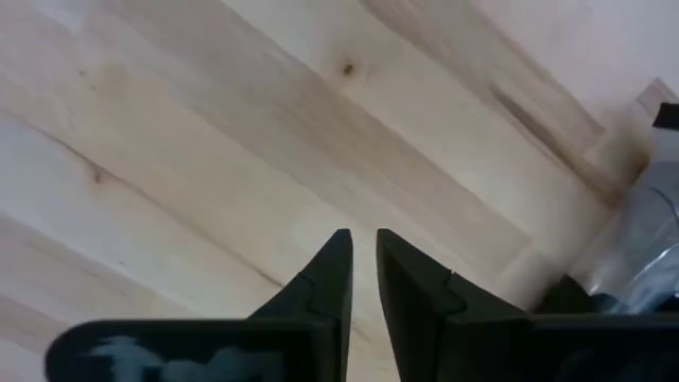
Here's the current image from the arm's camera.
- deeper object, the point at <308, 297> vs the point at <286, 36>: The point at <286, 36>.
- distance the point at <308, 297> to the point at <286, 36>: 11 cm.
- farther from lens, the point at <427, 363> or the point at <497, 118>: The point at <497, 118>.
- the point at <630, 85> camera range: 15 cm.
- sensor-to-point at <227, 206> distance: 16 cm.
